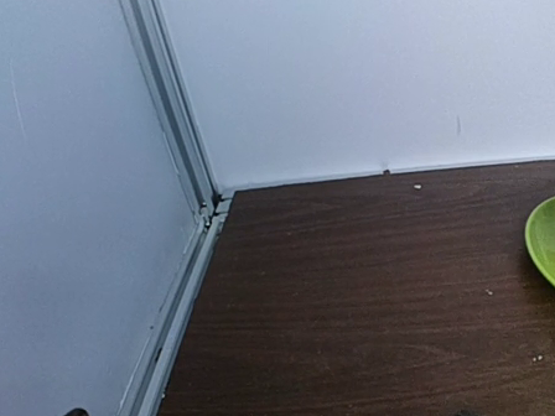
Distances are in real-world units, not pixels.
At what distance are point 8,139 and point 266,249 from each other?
239 millimetres

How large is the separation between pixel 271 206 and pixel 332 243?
0.100 m

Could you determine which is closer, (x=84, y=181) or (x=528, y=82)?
(x=84, y=181)

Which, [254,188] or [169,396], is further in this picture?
[254,188]

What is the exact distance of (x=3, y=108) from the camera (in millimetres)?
218

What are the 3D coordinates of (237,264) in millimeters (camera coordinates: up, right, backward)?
(-51, -36, -371)

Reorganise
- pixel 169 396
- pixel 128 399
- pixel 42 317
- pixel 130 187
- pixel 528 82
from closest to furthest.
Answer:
pixel 42 317 → pixel 169 396 → pixel 128 399 → pixel 130 187 → pixel 528 82

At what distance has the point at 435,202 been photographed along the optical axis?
38.8 centimetres

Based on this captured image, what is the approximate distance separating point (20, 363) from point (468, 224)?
365 millimetres

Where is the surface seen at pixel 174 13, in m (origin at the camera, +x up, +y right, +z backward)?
(0.214, -0.112, -0.414)

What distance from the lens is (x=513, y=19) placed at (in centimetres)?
36.5

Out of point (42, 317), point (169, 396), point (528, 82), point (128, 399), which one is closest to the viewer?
point (42, 317)

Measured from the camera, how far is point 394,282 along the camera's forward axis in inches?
12.26

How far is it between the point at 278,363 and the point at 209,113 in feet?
0.998

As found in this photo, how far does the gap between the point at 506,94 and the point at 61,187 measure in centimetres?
44.7

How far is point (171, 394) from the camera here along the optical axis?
261 mm

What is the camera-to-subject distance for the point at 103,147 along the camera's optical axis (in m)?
0.327

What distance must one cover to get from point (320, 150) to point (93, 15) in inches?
11.19

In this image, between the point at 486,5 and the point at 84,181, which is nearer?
the point at 84,181

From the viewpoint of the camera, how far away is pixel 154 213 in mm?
396

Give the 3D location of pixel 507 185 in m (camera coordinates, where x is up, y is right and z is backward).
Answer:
(0.025, 0.237, -0.386)

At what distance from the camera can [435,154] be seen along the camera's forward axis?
45.9 centimetres

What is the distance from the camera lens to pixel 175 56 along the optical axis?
1.437ft
